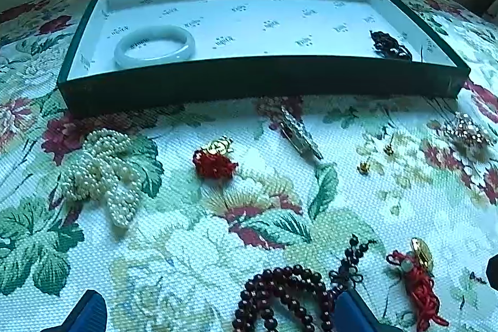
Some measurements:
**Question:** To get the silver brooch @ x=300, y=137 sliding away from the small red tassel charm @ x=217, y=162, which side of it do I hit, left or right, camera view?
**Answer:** Left

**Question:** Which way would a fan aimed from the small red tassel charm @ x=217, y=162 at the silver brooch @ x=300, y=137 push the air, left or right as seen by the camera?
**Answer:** Right

